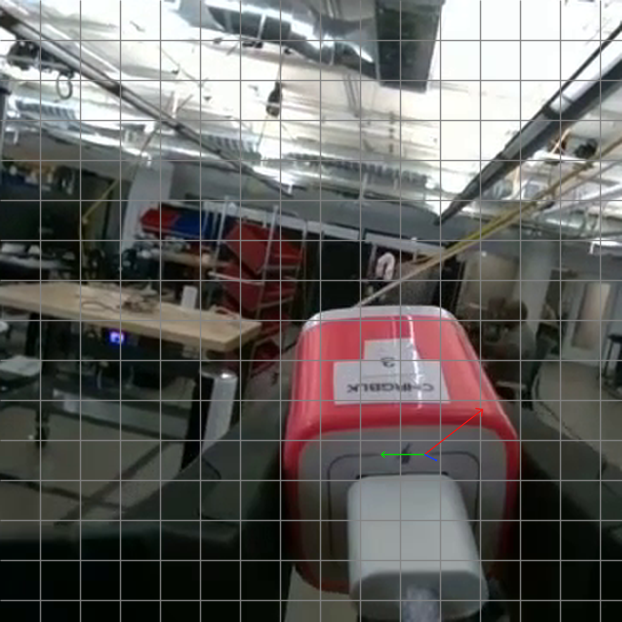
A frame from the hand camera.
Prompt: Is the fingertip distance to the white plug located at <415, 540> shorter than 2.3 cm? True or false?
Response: False.

